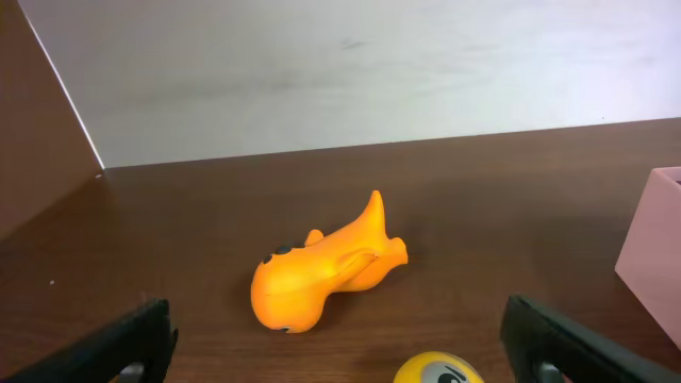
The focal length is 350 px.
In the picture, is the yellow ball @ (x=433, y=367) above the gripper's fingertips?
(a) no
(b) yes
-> (a)
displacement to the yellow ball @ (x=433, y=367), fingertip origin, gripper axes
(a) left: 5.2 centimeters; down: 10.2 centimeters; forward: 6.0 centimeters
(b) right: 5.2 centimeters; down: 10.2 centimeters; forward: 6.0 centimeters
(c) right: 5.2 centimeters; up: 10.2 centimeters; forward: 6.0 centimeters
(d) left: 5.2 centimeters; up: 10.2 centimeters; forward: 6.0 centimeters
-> (b)
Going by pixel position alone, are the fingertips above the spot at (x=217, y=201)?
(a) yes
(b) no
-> (b)
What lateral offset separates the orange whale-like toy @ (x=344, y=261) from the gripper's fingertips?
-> Right: 0.2 centimeters
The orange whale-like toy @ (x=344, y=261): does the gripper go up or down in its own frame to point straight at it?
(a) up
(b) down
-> (b)
